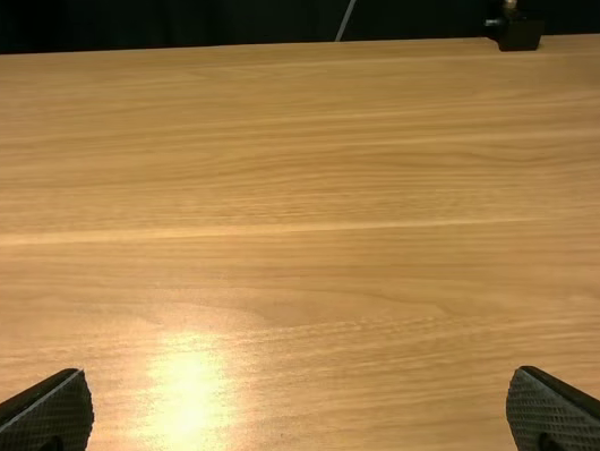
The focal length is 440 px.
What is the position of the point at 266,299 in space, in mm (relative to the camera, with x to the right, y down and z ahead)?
(-20, 45, 265)

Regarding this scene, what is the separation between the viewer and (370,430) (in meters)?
0.205

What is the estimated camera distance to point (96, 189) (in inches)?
13.79

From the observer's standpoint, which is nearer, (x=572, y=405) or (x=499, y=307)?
(x=572, y=405)

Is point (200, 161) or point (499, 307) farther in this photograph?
point (200, 161)

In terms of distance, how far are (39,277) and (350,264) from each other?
0.201 meters

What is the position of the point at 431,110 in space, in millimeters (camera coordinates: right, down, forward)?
(128, -112, 437)

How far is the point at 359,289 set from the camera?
0.269 meters

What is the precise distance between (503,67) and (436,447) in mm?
451

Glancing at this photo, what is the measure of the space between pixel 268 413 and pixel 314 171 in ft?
0.670

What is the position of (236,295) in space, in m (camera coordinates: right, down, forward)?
(-0.039, 0.042, 0.268)

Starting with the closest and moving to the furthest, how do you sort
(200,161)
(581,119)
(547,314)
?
1. (547,314)
2. (200,161)
3. (581,119)

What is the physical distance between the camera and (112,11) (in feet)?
2.206

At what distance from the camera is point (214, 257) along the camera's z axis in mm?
292

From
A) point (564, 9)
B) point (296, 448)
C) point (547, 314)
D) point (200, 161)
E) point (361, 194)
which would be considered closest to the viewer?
point (296, 448)

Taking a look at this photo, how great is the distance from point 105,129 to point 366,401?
0.348 metres

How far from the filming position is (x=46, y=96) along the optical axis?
47.6cm

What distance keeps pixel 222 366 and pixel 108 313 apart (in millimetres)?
81

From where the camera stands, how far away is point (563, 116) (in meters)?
0.424

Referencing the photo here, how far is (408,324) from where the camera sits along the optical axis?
24.9 centimetres

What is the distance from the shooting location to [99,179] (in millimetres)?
361

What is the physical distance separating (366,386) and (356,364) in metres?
0.014

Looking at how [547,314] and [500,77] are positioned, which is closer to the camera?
[547,314]
